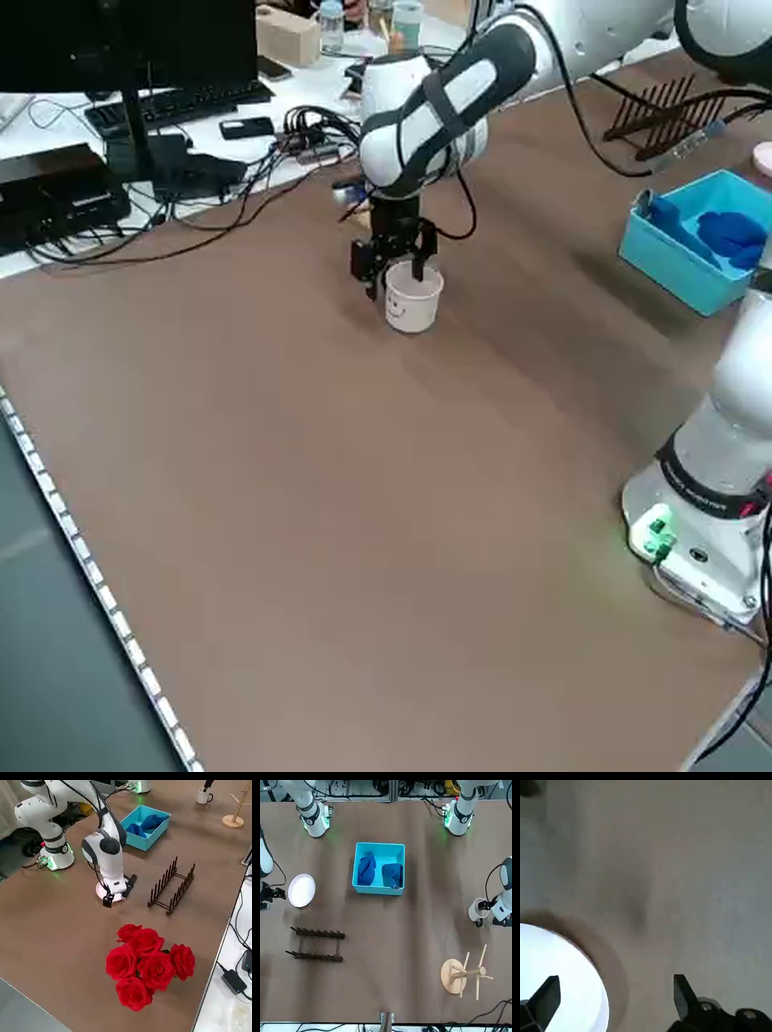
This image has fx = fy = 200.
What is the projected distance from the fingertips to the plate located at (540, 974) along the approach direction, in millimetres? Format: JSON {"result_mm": 72}
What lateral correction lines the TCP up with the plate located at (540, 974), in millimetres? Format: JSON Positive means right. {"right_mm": -94}
